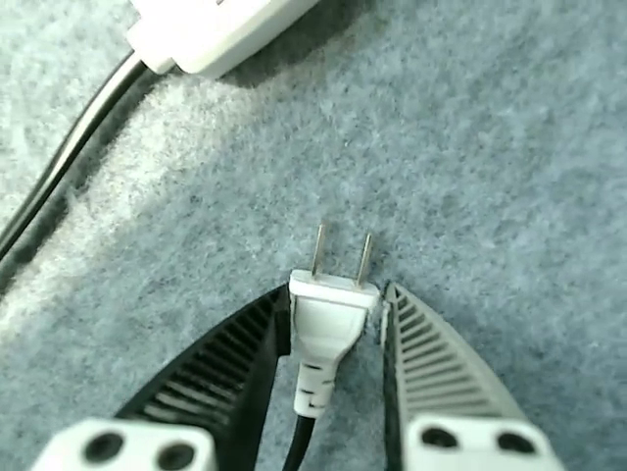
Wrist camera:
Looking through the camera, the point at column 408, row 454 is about 71 mm away.
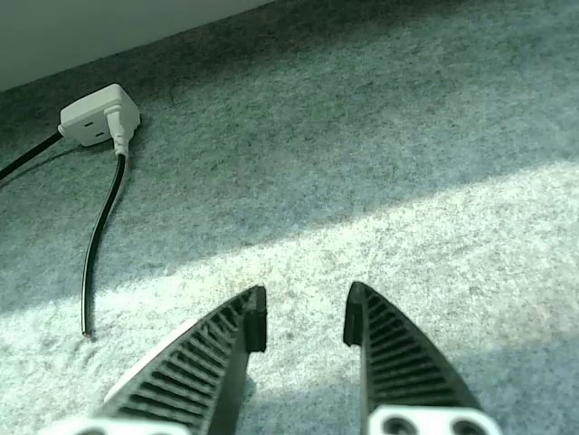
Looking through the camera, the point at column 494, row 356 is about 156 mm away.
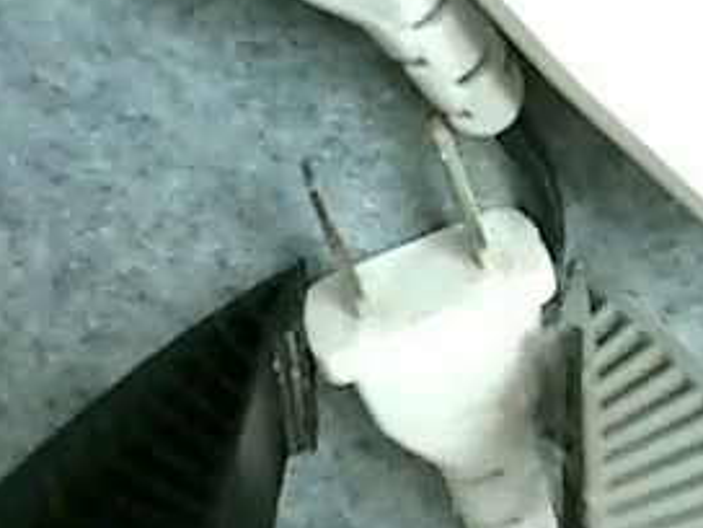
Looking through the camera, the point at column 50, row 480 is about 99 mm away.
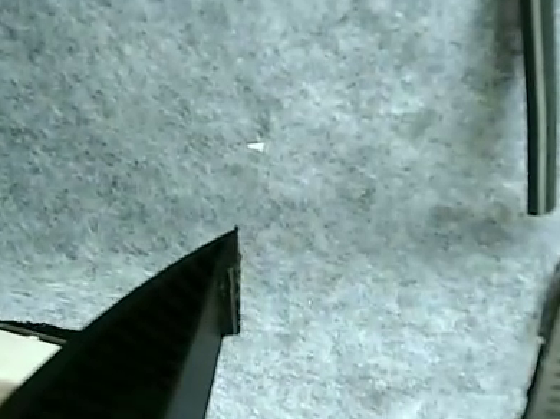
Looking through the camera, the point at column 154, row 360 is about 98 mm away.
